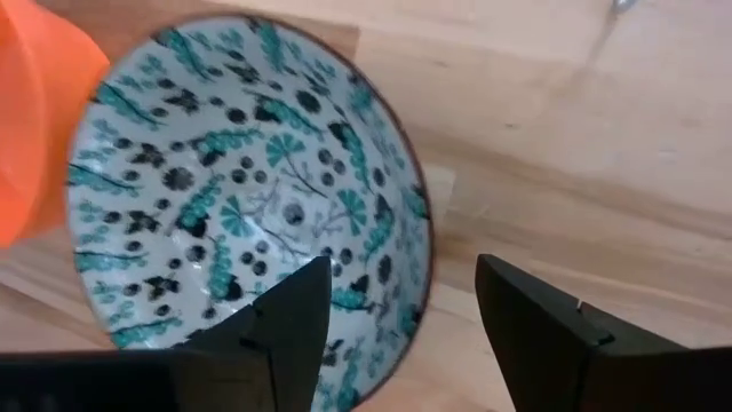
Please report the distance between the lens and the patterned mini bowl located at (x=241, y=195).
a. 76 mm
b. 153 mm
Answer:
b. 153 mm
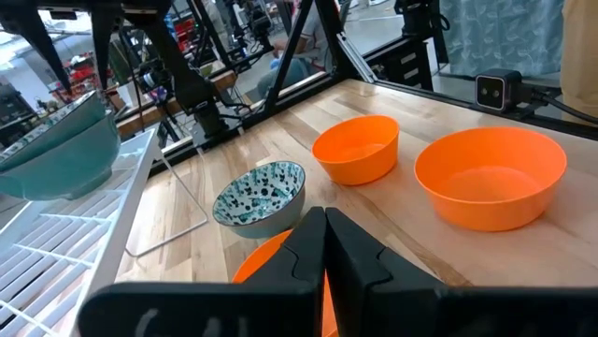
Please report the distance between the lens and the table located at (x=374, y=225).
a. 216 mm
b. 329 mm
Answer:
b. 329 mm
